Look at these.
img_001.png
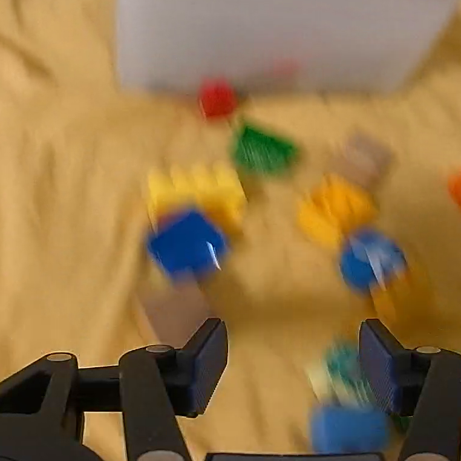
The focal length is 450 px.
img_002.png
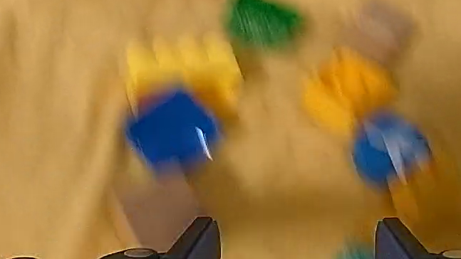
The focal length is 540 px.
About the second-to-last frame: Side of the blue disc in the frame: right.
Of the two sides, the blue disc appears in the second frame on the right.
